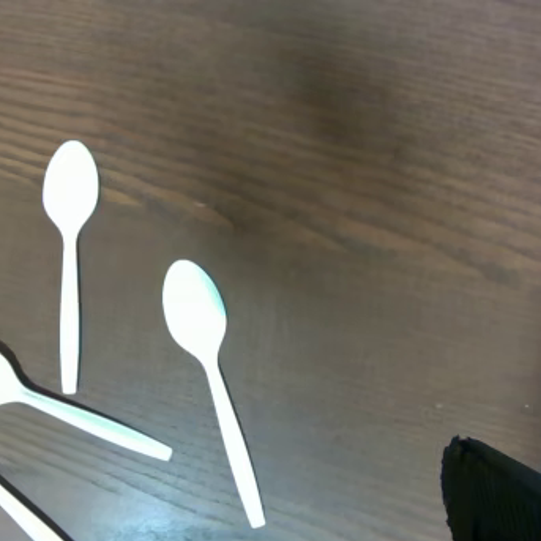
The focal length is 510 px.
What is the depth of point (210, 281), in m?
0.33
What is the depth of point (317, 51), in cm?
34.8
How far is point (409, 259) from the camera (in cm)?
32.3
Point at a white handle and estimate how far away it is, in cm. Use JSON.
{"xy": [232, 436], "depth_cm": 31.5}
